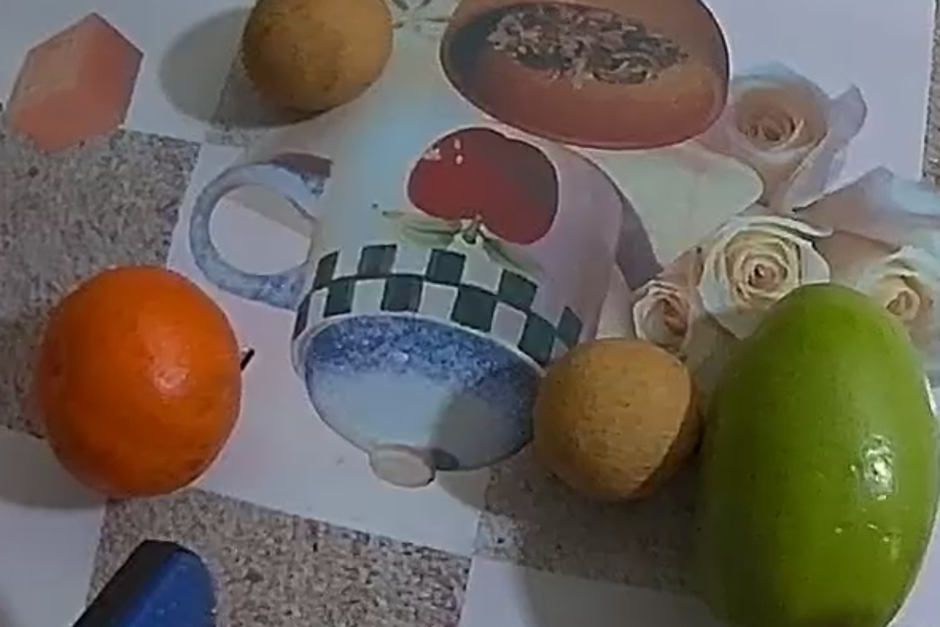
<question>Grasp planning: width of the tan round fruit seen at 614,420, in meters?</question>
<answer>Something like 0.024 m.</answer>
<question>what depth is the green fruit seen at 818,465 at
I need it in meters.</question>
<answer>Its depth is about 0.128 m.</answer>
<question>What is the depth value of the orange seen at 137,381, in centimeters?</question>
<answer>I'd say 13.0 cm.</answer>
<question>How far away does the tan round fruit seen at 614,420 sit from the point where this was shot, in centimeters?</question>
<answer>Its depth is about 14.0 cm.</answer>
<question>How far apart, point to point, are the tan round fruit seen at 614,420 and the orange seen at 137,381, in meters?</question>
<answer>Looks like 0.071 m.</answer>
